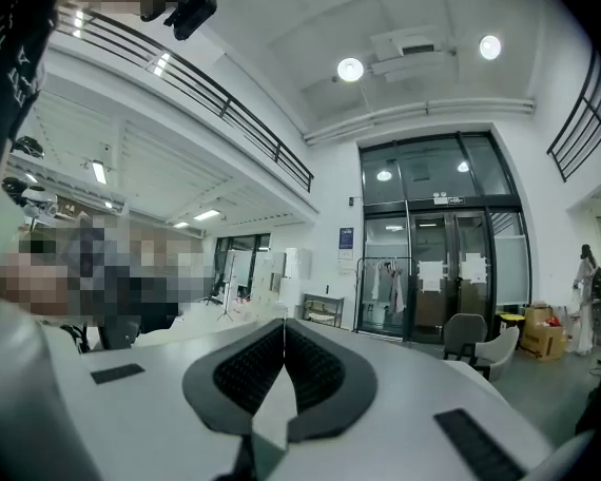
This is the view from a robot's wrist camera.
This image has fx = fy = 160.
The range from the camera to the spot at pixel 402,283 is 2.663 metres.
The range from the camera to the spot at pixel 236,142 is 1.825 metres.
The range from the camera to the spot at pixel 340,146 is 3.819 metres.
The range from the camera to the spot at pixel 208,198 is 2.944 metres.
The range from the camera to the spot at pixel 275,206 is 3.598 metres.
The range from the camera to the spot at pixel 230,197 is 3.239 metres.
